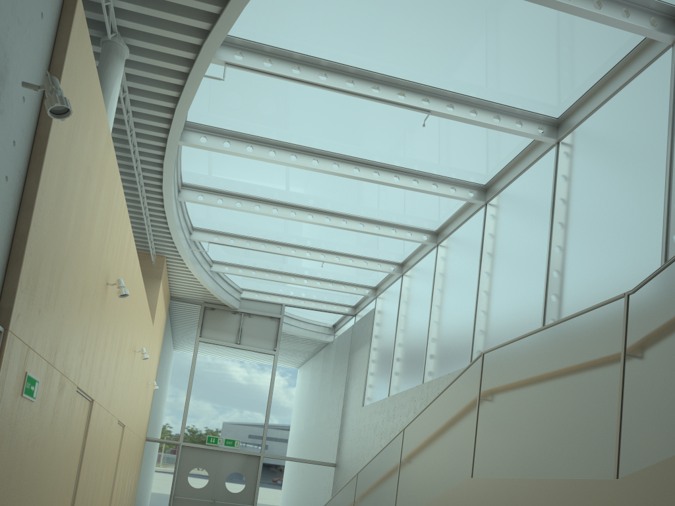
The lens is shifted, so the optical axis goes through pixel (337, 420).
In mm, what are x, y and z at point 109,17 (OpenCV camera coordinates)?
(-1957, -3466, 4813)

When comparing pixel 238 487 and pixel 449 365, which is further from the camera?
pixel 238 487

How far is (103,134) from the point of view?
14.4ft

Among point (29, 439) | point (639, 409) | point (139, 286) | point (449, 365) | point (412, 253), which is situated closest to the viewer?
point (639, 409)

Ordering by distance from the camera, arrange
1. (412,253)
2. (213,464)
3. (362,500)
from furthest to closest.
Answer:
(213,464), (412,253), (362,500)

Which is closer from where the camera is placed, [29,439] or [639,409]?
[639,409]

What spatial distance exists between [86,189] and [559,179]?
5263mm

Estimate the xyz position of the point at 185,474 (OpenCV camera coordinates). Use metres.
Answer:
(-3.67, 1.31, 13.53)

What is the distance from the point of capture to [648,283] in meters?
2.88

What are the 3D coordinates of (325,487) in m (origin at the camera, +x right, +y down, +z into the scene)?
(-0.31, 1.73, 14.35)

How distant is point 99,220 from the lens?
15.5 feet

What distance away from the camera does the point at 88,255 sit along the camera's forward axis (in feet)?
14.9

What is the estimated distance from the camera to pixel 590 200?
6007 mm

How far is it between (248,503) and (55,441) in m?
9.62

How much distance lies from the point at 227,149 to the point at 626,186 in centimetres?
490

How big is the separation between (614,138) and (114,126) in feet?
18.3

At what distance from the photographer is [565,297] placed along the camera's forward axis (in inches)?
243

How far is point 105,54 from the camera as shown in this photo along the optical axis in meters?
5.04

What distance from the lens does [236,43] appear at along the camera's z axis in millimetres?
5792

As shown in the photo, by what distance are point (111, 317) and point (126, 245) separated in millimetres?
878

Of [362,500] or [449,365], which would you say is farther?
[449,365]

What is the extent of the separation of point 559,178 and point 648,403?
491 cm

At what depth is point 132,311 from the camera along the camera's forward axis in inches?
299
